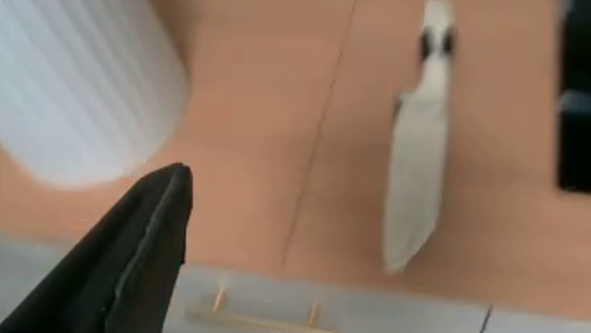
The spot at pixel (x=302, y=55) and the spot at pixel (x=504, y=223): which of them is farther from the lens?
The spot at pixel (x=302, y=55)
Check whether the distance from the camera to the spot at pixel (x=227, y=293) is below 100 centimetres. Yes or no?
Yes
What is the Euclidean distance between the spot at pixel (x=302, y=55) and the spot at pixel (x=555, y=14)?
~24.5 centimetres
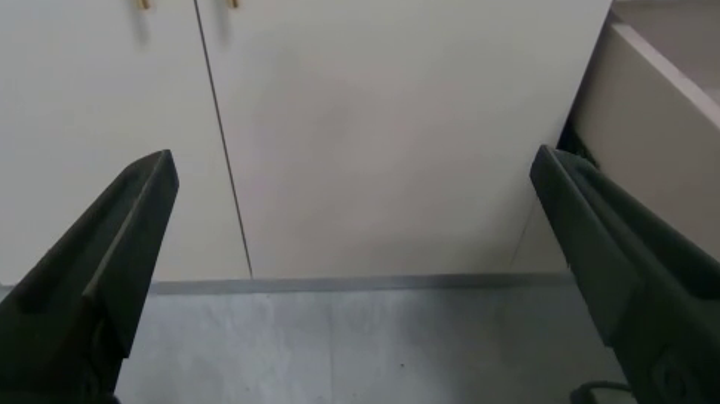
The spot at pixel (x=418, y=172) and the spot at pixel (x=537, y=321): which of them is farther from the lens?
The spot at pixel (x=537, y=321)
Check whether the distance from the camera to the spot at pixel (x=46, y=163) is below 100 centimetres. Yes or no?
Yes
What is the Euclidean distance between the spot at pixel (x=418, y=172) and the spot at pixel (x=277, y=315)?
~39.3 centimetres
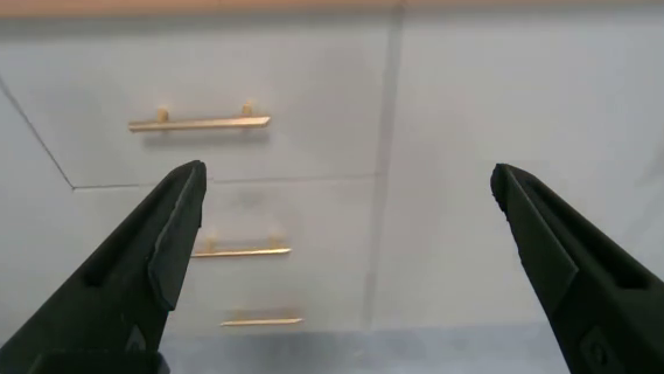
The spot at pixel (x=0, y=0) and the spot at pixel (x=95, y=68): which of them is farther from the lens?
The spot at pixel (x=95, y=68)
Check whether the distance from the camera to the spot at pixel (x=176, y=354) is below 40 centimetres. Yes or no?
No
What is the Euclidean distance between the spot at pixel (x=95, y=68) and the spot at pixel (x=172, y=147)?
~11.6 centimetres
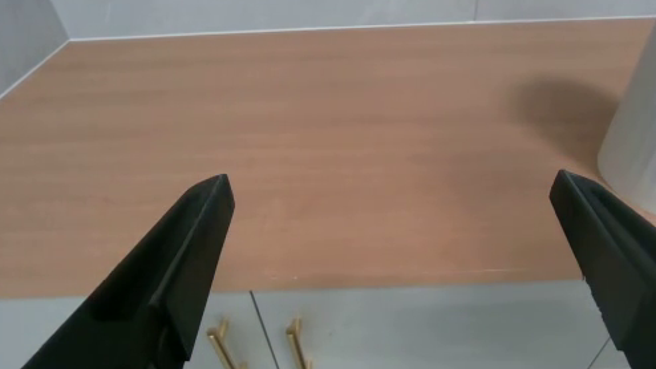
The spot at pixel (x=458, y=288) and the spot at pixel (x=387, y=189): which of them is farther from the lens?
The spot at pixel (x=387, y=189)
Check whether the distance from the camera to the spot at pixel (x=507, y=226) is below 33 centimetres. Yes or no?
No
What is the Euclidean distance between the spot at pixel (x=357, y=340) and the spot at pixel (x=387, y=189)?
~17.1 centimetres
